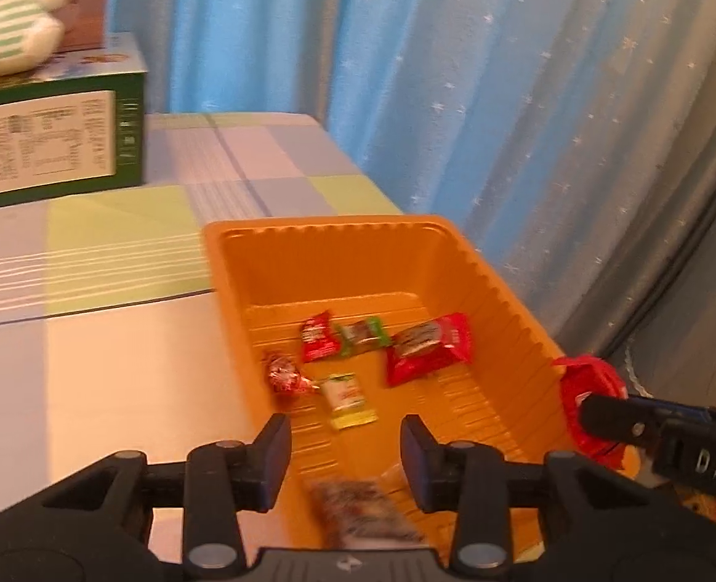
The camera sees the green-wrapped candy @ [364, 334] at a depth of 13.6 in.
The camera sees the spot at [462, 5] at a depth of 26.2 in.
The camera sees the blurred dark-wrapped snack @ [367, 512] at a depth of 7.9 in.
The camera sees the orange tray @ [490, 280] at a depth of 14.0 in.
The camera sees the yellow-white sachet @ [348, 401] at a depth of 11.7 in.
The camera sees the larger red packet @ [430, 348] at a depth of 12.7 in.
